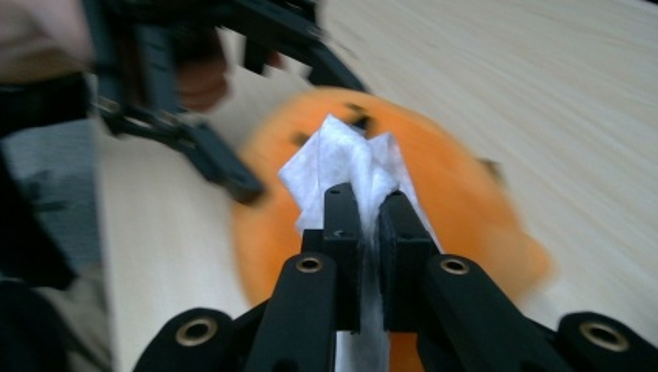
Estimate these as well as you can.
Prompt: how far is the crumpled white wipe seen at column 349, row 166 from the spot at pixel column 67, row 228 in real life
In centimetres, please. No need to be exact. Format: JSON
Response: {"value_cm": 131}

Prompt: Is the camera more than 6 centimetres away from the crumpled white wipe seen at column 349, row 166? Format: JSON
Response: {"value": true}

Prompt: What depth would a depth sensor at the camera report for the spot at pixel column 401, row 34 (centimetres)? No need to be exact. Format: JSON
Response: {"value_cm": 38}

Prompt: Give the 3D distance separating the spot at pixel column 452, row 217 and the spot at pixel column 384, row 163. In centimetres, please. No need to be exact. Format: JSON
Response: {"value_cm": 3}

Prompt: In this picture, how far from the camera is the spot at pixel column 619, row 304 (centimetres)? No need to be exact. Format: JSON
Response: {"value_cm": 18}

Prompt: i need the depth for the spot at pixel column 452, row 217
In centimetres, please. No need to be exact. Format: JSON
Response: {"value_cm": 11}

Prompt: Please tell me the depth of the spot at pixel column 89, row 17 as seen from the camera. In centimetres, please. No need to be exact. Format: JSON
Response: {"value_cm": 14}

